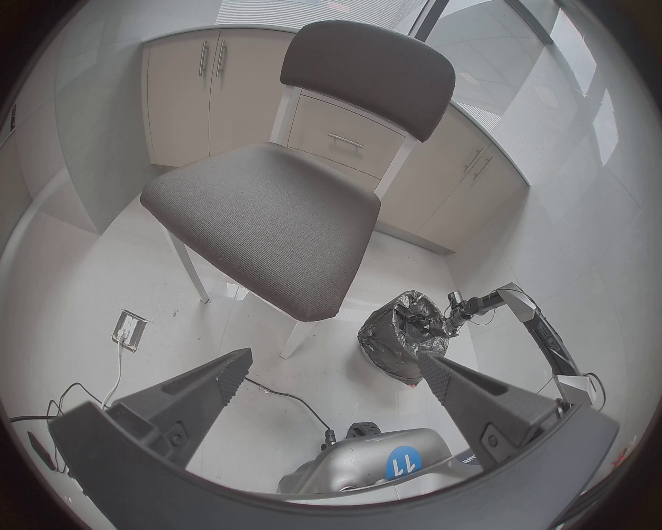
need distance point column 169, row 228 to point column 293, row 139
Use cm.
About 67.1 centimetres.

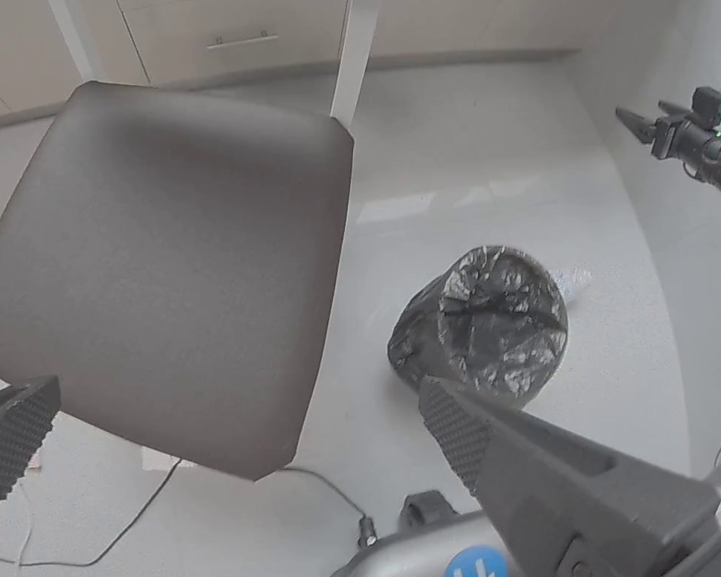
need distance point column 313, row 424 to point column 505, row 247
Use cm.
About 47.0 centimetres.

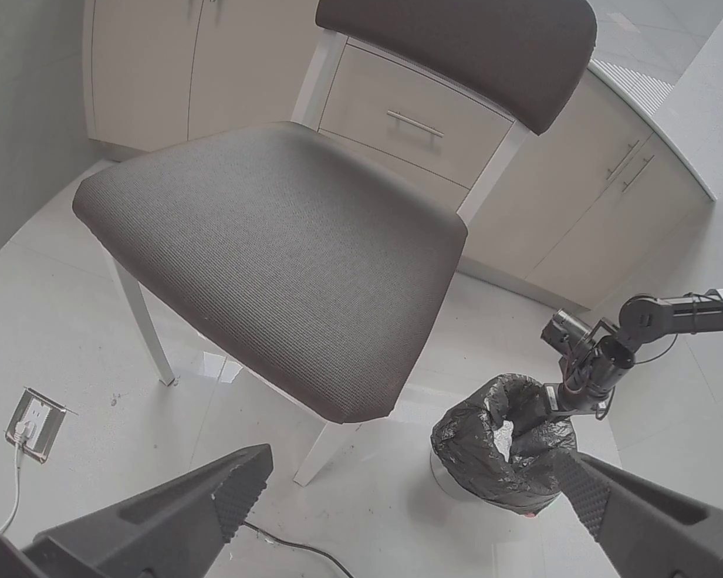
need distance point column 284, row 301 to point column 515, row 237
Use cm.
About 90.2 centimetres.

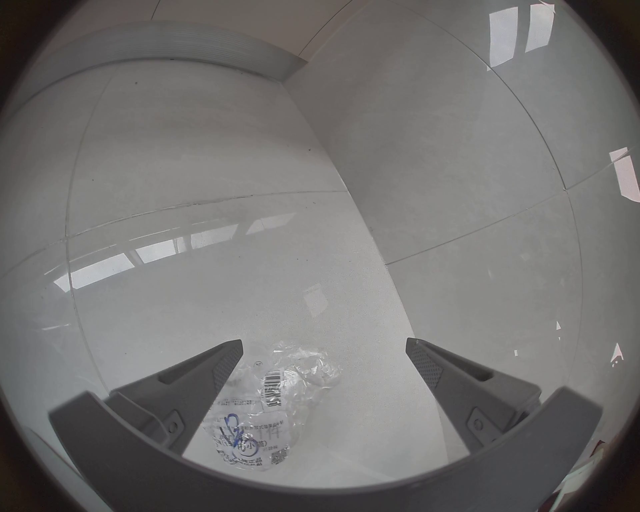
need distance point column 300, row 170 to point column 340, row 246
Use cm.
About 16.2 centimetres.

